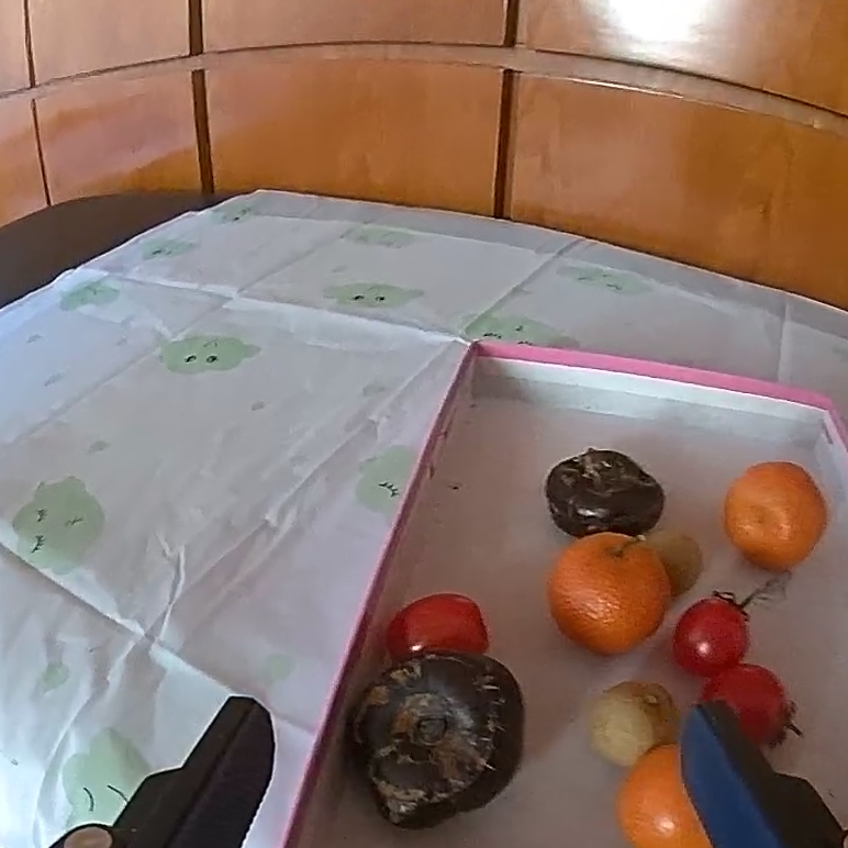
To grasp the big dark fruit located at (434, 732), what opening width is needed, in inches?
1.8 in wide.
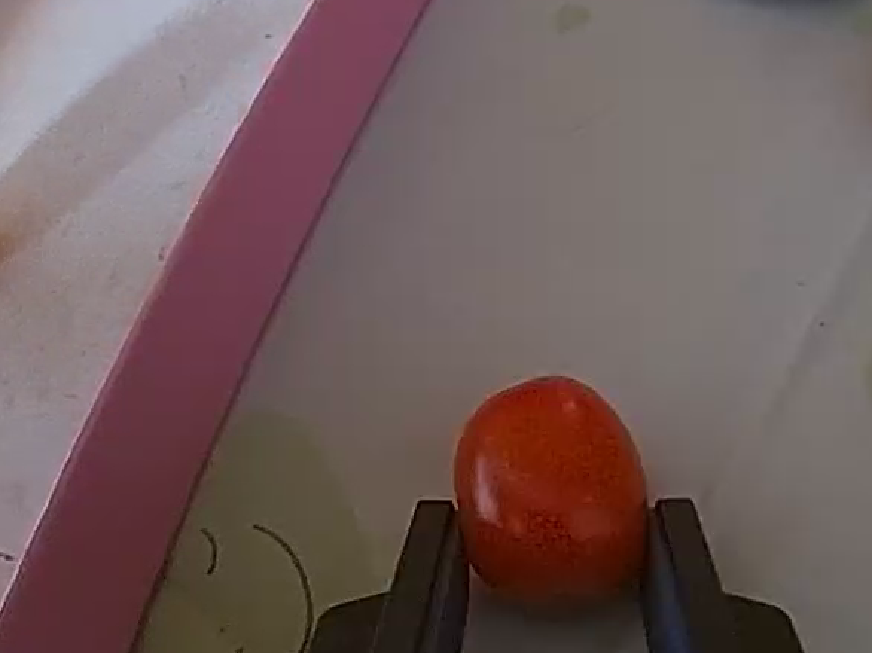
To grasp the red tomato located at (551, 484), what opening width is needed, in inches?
1.0 in wide.
